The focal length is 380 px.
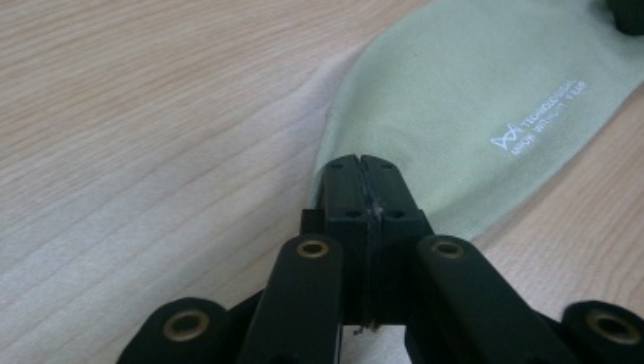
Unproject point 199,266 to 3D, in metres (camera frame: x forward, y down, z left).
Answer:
(0.101, 0.022, 0.032)

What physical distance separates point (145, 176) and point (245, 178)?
28 mm

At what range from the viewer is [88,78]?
0.116 metres

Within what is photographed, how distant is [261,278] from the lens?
0.103 meters

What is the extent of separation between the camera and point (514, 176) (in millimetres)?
120

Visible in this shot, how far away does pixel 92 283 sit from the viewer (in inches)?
3.76

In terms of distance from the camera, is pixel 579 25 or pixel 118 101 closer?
pixel 118 101

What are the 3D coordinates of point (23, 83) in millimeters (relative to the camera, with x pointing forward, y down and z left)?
(112, -29, 88)

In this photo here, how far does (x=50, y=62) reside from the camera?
115 millimetres

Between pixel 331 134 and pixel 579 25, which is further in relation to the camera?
pixel 579 25

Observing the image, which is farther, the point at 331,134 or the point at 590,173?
the point at 590,173

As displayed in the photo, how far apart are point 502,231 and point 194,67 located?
110 mm

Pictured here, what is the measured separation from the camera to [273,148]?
0.385ft

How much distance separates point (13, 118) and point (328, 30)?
10.2 cm

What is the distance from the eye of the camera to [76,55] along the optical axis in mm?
118

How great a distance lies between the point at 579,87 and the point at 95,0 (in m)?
0.176

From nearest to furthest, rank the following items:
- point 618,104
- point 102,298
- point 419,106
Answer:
point 102,298, point 419,106, point 618,104

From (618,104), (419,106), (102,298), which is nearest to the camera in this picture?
(102,298)

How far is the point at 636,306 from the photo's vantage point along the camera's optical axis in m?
0.118

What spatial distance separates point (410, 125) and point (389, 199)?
0.039m

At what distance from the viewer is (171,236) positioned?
10.3 cm

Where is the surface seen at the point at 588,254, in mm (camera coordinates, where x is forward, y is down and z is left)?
(122, 23, -86)

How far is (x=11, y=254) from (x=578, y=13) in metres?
0.214
